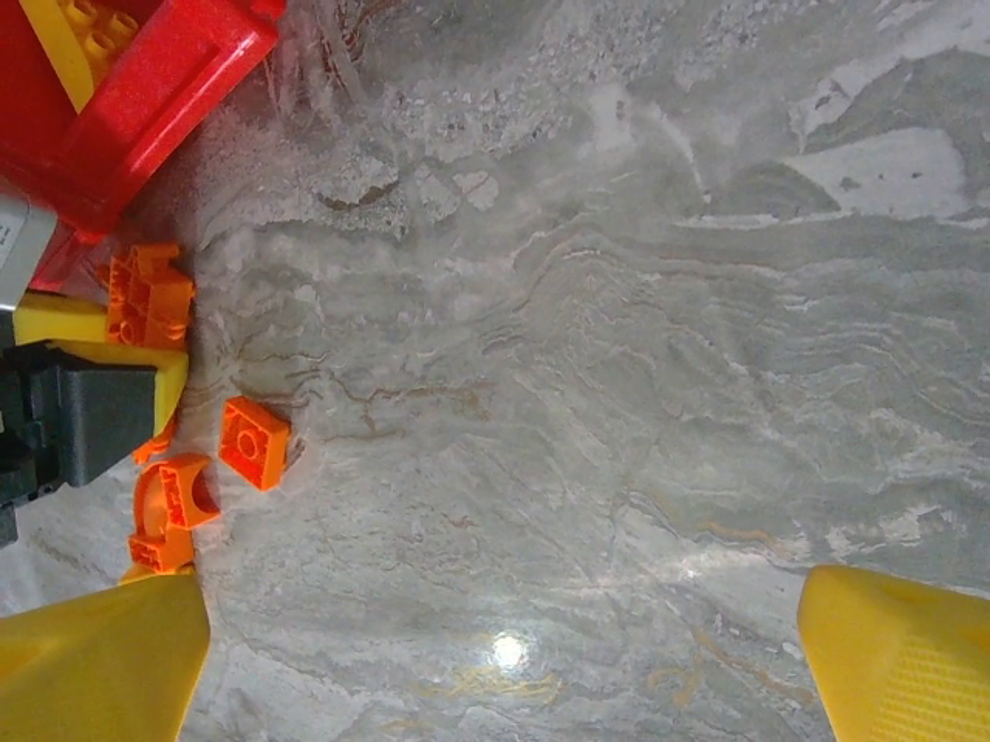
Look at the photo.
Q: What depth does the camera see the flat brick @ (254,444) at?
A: 26.0cm
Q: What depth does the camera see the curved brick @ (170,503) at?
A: 30.1cm
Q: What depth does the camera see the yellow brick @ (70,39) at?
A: 22.6cm
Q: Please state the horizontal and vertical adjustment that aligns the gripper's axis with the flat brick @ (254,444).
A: Left: 10.5cm, then down: 6.7cm
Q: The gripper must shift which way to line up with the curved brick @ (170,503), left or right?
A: Left
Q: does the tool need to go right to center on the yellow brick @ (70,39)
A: No
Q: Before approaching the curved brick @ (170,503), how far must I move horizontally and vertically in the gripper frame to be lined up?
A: Left: 16.4cm, then down: 11.7cm
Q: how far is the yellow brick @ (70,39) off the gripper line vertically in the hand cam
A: Up: 8.9cm
